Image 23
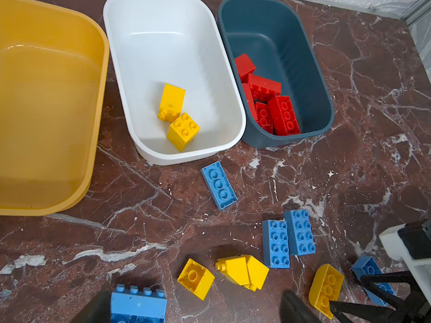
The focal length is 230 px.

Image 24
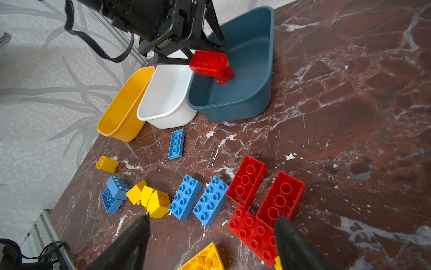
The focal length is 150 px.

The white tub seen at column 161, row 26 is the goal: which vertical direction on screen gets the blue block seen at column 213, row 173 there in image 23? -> up
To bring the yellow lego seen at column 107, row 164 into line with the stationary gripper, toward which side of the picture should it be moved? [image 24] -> right
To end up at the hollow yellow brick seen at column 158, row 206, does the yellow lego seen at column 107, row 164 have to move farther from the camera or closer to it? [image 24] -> closer
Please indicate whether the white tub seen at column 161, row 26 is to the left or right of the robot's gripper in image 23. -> left
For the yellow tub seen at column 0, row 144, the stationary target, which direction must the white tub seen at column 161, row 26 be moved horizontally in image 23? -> left
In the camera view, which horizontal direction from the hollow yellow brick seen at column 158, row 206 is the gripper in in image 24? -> right
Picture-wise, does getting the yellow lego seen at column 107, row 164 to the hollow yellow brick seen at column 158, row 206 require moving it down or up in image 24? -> down
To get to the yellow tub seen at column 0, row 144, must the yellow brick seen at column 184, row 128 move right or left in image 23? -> left
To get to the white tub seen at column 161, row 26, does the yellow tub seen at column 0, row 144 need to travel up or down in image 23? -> up
